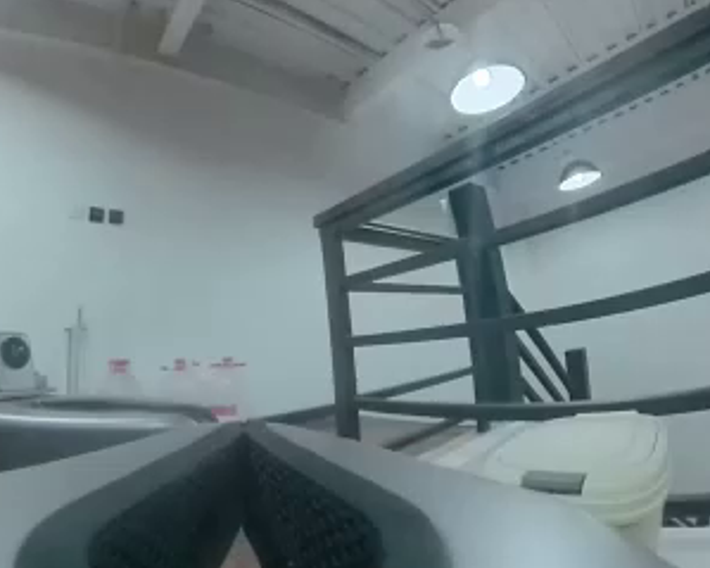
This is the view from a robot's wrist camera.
What's the range from the camera to pixel (157, 357)? A rough figure will do.
Answer:
approximately 2.0 metres
So how far away from us is pixel (212, 333) in this picture? A rough figure will do.
Answer:
approximately 2.3 metres
Tell me how far into the scene pixel (48, 81) sits, measured from the camera. A rough figure will do.
Answer:
approximately 1.7 metres
Determine whether pixel (309, 324) is positioned at a distance of less than 6 metres from the camera. Reply YES or NO.
Answer:
YES
depth of pixel (210, 127)
A rough figure will do.
Answer:
approximately 2.6 metres
Pixel (119, 143) is how far from the camera? A rough figure will do.
Answer:
approximately 2.1 metres
